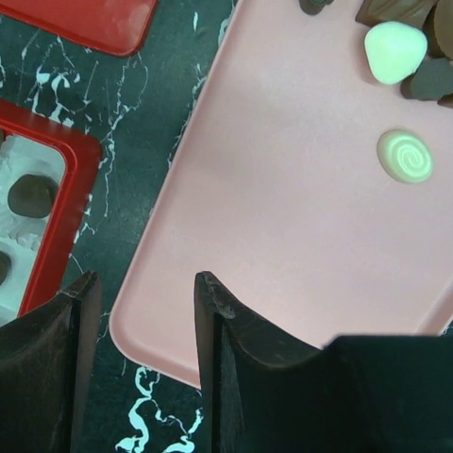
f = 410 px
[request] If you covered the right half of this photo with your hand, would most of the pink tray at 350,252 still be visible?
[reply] no
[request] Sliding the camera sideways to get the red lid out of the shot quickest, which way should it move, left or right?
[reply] right
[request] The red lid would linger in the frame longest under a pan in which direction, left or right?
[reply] left
